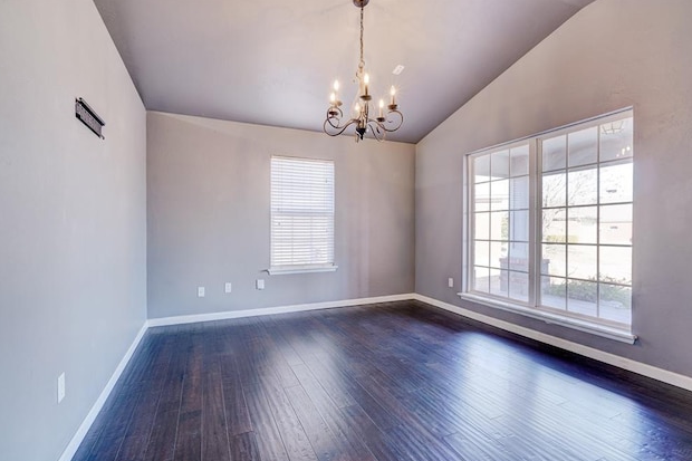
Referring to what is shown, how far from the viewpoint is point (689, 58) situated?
242 centimetres

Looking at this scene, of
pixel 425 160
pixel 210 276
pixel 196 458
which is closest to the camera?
pixel 196 458

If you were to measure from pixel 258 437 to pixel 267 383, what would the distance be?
661mm

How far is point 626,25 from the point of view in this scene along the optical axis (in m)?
2.75

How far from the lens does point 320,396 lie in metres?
2.37

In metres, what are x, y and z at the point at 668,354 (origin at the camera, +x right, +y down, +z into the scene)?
(2.46, 0.95, 2.52)

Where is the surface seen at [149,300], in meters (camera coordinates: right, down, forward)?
(-2.35, 0.84, 3.96)

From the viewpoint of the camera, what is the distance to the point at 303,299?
473 cm

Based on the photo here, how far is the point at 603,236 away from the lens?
3.02 metres

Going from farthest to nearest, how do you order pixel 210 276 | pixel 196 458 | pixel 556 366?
pixel 210 276 > pixel 556 366 > pixel 196 458

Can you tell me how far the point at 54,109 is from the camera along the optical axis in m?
1.61

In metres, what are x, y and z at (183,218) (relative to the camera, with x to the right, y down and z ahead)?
(-2.00, -0.15, 4.08)

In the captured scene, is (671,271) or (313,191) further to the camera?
(313,191)

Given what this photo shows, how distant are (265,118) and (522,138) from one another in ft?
10.2

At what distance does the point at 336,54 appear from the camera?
3317 millimetres

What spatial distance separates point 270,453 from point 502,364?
212cm

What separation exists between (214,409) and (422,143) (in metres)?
4.55

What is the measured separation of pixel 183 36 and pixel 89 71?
105 cm

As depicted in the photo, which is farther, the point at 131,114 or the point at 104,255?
the point at 131,114

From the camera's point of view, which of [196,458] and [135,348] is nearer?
[196,458]

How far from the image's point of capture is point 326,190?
16.1 feet

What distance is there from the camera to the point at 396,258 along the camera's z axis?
5.38 meters

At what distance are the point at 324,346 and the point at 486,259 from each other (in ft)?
7.85
